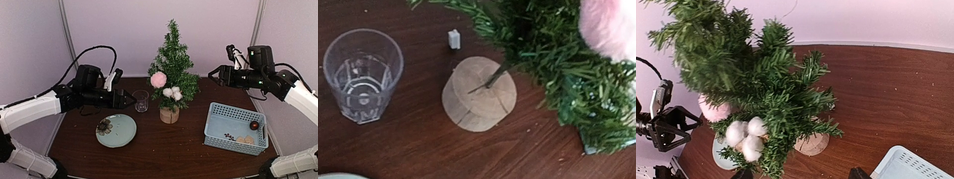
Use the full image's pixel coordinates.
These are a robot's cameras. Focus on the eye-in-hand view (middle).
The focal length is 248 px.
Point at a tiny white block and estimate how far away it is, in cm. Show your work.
Pixel: (455, 38)
Edge pixels: (453, 29), (455, 49)
Size in the image = sqrt((455 - 453)^2 + (49 - 29)^2) = 20 px
True size: about 3.2 cm
Depth = focal length * true size / size in the image = 248 * 3.2 / 20 = 39.7 cm
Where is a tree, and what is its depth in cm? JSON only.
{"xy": [557, 22], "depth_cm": 18.4}
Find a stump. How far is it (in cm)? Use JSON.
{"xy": [479, 93], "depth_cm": 31.6}
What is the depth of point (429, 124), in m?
0.316
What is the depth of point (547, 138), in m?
0.412
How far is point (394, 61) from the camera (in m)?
0.246
